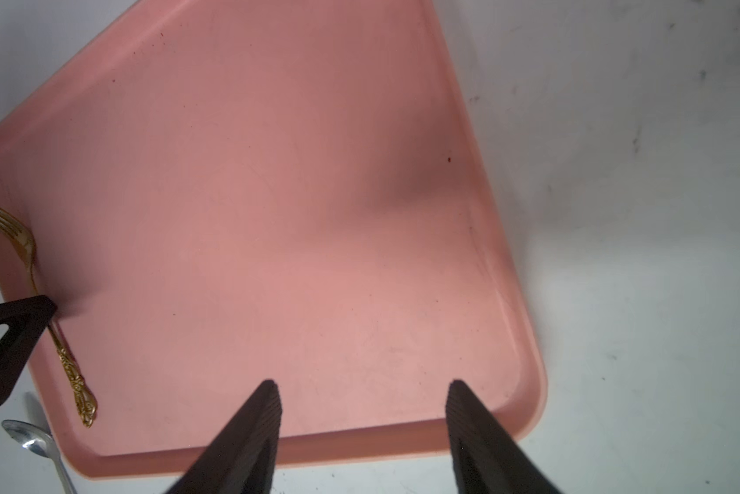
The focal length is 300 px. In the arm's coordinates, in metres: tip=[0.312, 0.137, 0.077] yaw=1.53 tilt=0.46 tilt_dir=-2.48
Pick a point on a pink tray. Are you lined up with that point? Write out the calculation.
Pink tray: pixel (239, 170)
Where the gripper would land: (401, 314)
Error right in the image: about -0.098 m
Error up in the image: about 0.071 m
Image right, in the arm's axes = (cos(yaw), sin(yaw)) = (cos(1.53), sin(1.53)) = (0.041, 0.999)
Image up, in the arm's axes = (-sin(yaw), cos(yaw)) = (-0.999, 0.041)
Move = error right * image right + error up * image up = -0.098 * (0.041, 0.999) + 0.071 * (-0.999, 0.041) = (-0.075, -0.095) m
Target = tip + move = (0.312, 0.137) + (-0.075, -0.095) = (0.237, 0.042) m
Distance to move = sqrt((-0.075)^2 + (-0.095)^2) = 0.121 m
Lined up (within 0.02 m)? 0.121 >= 0.02, so no
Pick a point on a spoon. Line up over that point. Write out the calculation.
Spoon: pixel (28, 434)
Where the gripper would land: (401, 314)
Error right in the image: about -0.354 m
Error up in the image: about -0.157 m
Image right, in the arm's axes = (cos(yaw), sin(yaw)) = (cos(1.53), sin(1.53)) = (0.041, 0.999)
Image up, in the arm's axes = (-sin(yaw), cos(yaw)) = (-0.999, 0.041)
Move = error right * image right + error up * image up = -0.354 * (0.041, 0.999) + (-0.157) * (-0.999, 0.041) = (0.142, -0.360) m
Target = tip + move = (0.312, 0.137) + (0.142, -0.360) = (0.454, -0.223) m
Distance to move = sqrt(0.142^2 + (-0.360)^2) = 0.387 m
Lined up to begin with (within 0.02 m)? 0.387 >= 0.02, so no
